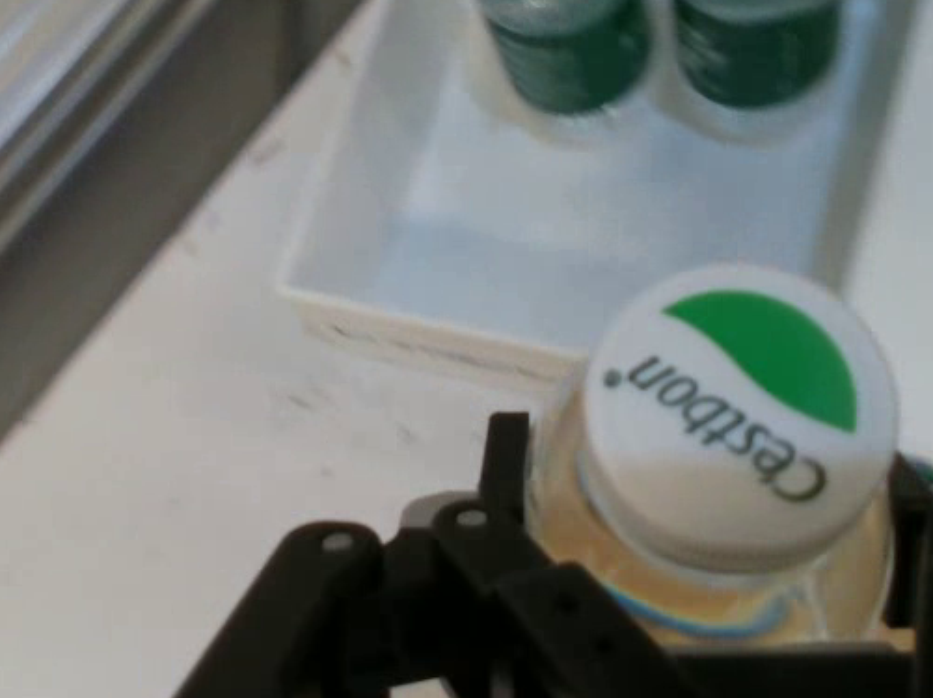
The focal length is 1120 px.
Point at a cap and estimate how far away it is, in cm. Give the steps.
Position in the image: (740, 393)
Edge pixels: (584, 414), (895, 423)
Size in pixels = √((895 - 584)² + (423 - 414)²) = 311 px
True size ≈ 3.6 cm
Distance = focal length · true size / size in pixels = 1120 · 3.6 / 311 = 13.0 cm
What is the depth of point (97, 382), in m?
0.503
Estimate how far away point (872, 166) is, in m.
0.439
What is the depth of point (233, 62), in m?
0.754
